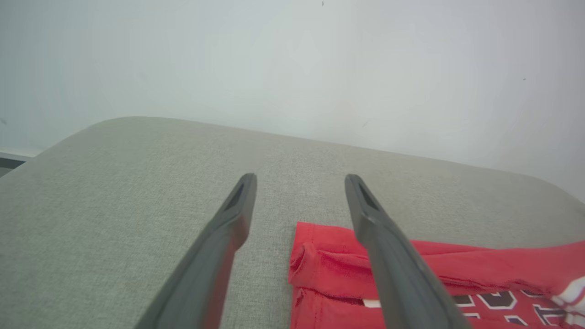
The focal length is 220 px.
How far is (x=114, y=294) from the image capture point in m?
0.163

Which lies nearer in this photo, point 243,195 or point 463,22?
point 243,195

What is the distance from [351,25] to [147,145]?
483 mm

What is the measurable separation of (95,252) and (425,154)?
765 millimetres

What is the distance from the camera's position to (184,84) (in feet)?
1.811

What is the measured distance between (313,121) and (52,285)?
56.3 cm

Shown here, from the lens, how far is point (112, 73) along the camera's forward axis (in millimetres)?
533

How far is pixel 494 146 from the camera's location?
0.656 m

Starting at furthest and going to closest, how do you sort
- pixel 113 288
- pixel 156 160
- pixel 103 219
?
pixel 156 160 → pixel 103 219 → pixel 113 288

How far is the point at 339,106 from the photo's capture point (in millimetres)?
588

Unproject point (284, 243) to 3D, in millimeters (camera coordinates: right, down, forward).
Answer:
(-9, 69, 219)

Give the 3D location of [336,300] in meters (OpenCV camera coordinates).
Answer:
(0.034, 0.100, 0.171)

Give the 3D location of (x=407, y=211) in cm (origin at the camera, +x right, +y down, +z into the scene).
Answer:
(15.0, 5.0, 28.8)

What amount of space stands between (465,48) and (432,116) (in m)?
0.172

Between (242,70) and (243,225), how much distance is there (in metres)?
0.538

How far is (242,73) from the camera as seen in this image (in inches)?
21.28

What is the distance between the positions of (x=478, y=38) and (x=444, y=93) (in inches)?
5.34

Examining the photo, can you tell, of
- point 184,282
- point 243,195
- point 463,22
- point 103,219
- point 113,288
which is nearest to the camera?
point 184,282

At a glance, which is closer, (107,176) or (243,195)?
(243,195)

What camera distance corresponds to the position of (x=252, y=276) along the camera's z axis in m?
0.189

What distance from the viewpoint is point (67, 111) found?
58.1 cm

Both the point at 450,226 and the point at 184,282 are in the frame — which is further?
the point at 450,226

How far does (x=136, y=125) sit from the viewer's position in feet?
1.271
